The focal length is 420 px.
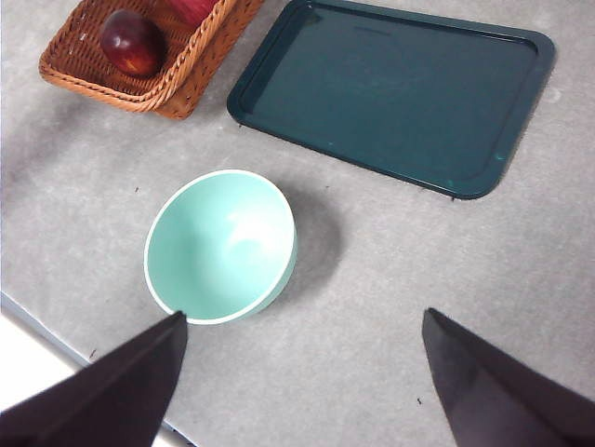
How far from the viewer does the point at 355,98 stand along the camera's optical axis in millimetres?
387

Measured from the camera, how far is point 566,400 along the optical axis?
0.245 ft

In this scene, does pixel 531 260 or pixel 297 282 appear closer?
pixel 531 260

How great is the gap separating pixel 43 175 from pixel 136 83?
0.477 ft

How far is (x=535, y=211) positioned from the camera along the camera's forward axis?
0.307 meters

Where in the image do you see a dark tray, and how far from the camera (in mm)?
(395, 93), 376 mm

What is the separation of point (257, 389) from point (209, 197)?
0.162 meters

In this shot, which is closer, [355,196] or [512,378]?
[512,378]

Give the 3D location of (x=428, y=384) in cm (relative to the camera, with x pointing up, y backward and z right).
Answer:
(-10.9, -28.3, 8.3)

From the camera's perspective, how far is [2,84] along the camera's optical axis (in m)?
0.561

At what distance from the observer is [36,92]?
0.531 metres

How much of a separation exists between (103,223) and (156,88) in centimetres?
14.4

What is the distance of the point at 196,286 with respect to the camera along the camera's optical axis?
0.352 m

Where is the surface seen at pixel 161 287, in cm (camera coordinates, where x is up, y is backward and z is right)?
(-5.2, -33.5, -11.5)

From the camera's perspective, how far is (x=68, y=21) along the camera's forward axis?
1.494ft

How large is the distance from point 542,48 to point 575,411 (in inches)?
14.12

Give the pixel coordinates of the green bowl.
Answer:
(221, 246)

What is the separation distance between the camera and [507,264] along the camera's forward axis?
0.298 meters

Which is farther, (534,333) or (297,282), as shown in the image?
(297,282)
